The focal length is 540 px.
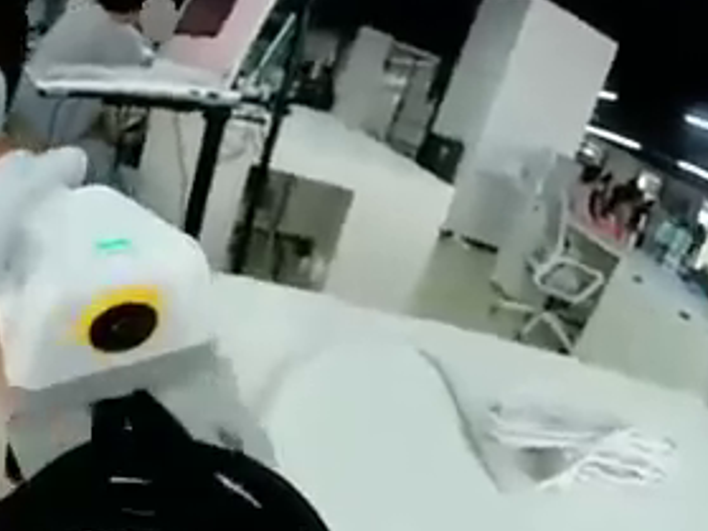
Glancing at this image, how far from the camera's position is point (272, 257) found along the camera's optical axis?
2.369m

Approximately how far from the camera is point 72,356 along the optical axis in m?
0.148

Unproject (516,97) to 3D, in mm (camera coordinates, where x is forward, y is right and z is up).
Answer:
(4318, 1367, 1480)

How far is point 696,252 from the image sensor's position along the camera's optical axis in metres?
4.017

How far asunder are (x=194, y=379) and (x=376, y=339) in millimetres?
379

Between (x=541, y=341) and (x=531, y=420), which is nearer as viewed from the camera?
(x=531, y=420)

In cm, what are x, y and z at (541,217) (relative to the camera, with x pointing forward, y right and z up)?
(344.9, 124.4, 36.1)

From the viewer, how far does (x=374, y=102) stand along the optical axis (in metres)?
5.109

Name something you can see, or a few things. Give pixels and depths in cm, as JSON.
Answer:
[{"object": "laptop stand", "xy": [222, 19], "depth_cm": 72.2}, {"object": "white bundled lead", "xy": [562, 453], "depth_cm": 41.0}]

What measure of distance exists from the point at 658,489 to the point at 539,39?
453.9cm

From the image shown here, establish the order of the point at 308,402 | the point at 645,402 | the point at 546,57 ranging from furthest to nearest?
1. the point at 546,57
2. the point at 645,402
3. the point at 308,402

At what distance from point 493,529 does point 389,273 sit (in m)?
1.834

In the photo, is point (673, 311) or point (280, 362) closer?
point (280, 362)

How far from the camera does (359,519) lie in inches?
12.02

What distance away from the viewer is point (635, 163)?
513.4cm

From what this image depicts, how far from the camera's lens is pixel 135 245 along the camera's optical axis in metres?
0.149

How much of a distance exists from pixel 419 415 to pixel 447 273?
10.972 ft

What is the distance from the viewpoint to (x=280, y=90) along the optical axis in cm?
154.7
